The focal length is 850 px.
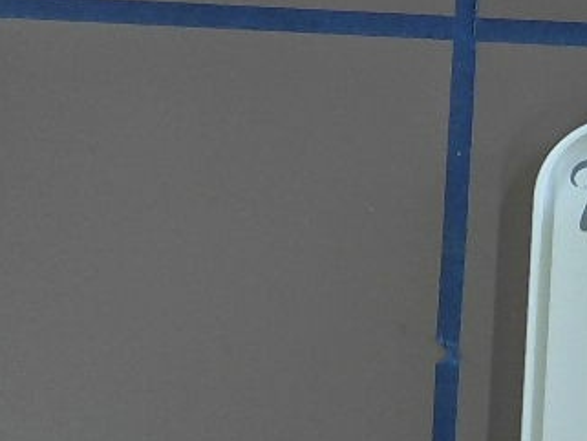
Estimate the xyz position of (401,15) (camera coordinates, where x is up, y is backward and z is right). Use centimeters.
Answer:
(8.5, -34.7, 4.5)

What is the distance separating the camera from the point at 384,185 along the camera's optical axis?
1.166 ft

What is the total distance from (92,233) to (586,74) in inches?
8.55

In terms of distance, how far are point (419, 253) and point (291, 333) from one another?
0.209 ft

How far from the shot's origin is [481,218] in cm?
35.6

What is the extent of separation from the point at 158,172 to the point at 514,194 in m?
0.150

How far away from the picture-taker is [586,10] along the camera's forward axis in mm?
344

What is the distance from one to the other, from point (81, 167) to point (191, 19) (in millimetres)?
77

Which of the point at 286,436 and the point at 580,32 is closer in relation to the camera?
the point at 580,32

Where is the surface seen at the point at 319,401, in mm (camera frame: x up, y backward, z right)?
(-76, -367, 11)

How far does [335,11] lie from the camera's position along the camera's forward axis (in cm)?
34.8

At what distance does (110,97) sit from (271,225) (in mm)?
86

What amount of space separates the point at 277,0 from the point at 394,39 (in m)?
0.051

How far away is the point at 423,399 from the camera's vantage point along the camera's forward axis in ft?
1.198

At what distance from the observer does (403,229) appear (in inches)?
14.06

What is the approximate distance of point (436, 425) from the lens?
0.366m

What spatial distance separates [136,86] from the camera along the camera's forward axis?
0.354m

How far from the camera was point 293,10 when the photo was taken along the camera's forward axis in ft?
1.142

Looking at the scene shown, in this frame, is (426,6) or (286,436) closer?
(426,6)

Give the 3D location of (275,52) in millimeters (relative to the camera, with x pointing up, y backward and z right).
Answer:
(70, -351, -8)
